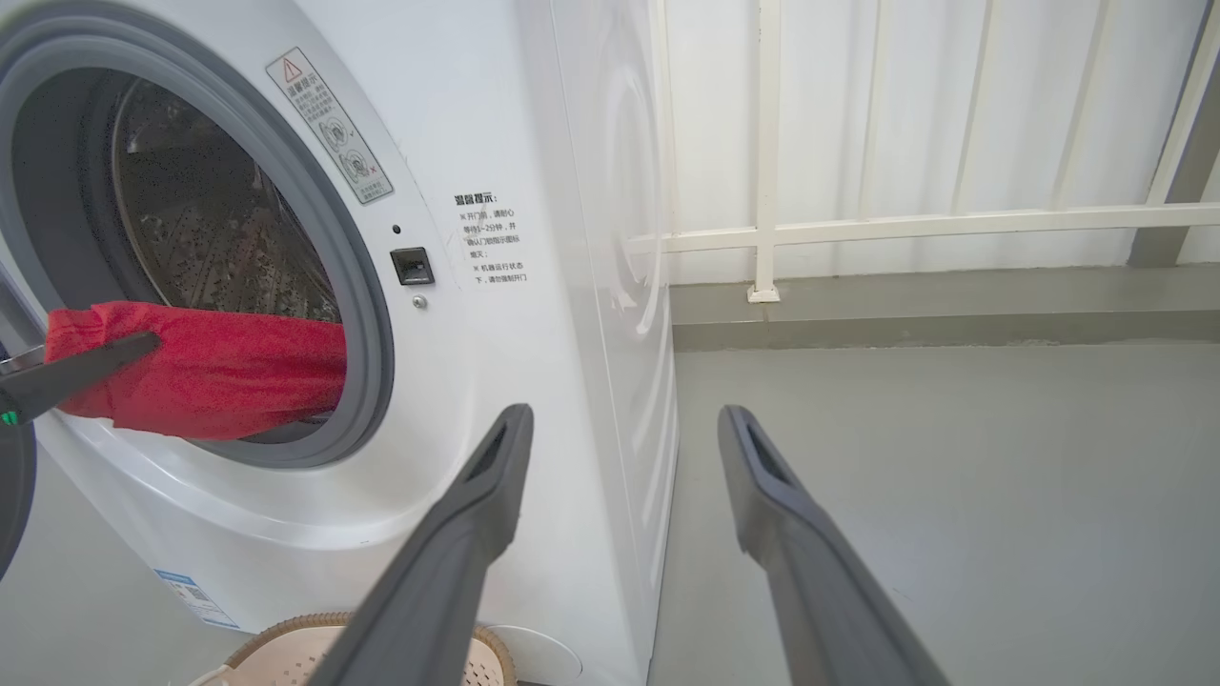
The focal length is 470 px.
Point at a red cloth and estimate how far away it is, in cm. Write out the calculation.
Location: (243, 373)
Endpoints: (188, 437), (200, 311)
Apparent size = √((200 - 188)² + (437 - 311)²) = 127 px
Actual size ≈ 8.4 cm
Depth = focal length × actual size / apparent size = 470 × 8.4 / 127 = 31.1 cm
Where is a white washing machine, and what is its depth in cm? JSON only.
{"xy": [255, 144], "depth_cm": 25.3}
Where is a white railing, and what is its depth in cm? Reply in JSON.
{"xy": [1056, 217], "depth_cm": 95.6}
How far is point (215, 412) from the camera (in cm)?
31.2
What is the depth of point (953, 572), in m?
0.567
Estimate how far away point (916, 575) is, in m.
0.570
